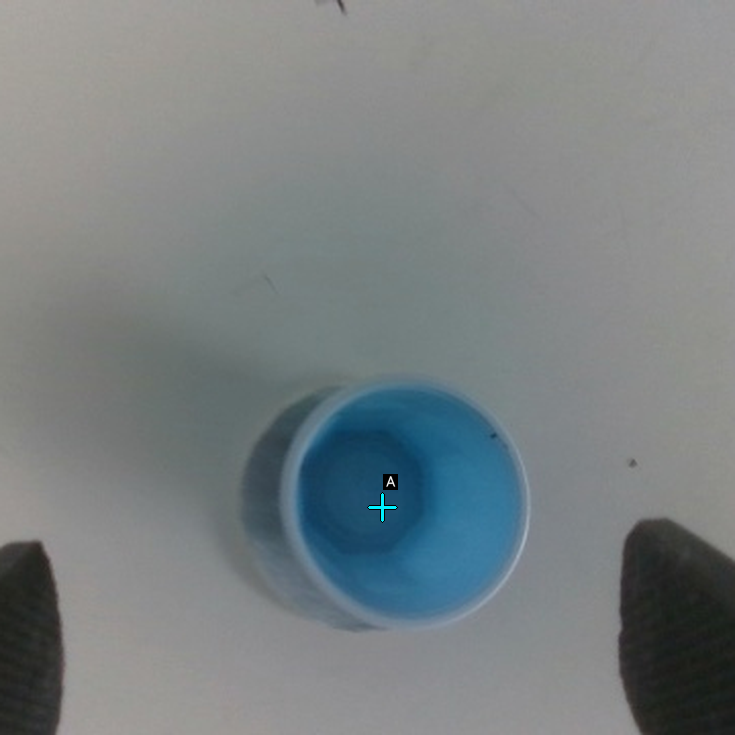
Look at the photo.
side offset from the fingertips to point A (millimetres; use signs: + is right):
20
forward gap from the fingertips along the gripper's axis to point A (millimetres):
191
